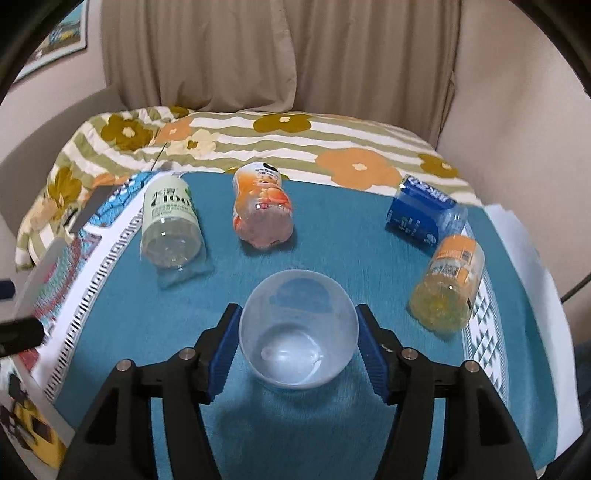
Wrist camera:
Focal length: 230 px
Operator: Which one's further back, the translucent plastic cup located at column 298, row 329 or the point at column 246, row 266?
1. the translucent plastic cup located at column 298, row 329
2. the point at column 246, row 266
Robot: 2.
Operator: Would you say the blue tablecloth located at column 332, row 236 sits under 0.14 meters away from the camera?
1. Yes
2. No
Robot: 2.
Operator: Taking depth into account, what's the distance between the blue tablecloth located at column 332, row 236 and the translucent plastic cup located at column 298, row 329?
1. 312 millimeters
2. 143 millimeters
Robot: 2.
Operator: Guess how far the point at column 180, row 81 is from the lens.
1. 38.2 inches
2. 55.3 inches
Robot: 1.
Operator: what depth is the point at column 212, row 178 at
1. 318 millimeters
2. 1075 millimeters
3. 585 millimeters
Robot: 1.
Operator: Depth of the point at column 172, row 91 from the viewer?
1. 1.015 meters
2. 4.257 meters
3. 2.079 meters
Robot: 1.
